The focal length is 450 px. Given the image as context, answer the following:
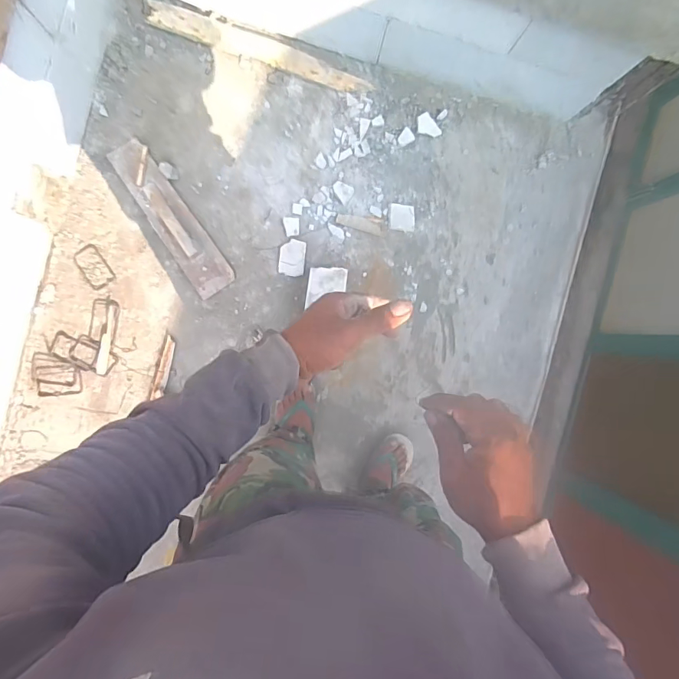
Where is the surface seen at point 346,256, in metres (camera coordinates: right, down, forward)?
(0.020, -0.253, 1.383)

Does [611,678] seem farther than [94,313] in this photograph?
No

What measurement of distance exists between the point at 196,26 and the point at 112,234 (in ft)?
2.14

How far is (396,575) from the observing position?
0.30 metres

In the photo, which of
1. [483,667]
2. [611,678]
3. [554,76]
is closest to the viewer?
[483,667]

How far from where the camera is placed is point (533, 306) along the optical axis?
1.43 meters

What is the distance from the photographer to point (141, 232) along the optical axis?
135.0 centimetres

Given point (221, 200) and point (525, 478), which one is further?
point (221, 200)

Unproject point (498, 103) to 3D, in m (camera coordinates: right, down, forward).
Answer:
(0.487, -0.721, 1.392)

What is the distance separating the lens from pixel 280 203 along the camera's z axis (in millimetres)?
1375

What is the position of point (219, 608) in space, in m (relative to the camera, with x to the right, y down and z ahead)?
(-0.060, 0.133, 0.226)

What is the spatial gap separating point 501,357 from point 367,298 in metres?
1.06

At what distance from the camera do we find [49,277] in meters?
1.30

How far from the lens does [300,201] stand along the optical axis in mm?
1374

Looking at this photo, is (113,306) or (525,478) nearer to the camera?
(525,478)

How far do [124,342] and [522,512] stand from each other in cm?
123.9

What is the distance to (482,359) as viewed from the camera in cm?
143.5

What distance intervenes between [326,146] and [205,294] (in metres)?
0.58

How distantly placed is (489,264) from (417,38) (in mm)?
673

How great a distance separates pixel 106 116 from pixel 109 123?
27mm

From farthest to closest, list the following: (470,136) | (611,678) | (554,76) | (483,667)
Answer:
(470,136), (554,76), (611,678), (483,667)

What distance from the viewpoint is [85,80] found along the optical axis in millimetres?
1274

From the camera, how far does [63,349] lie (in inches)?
52.17
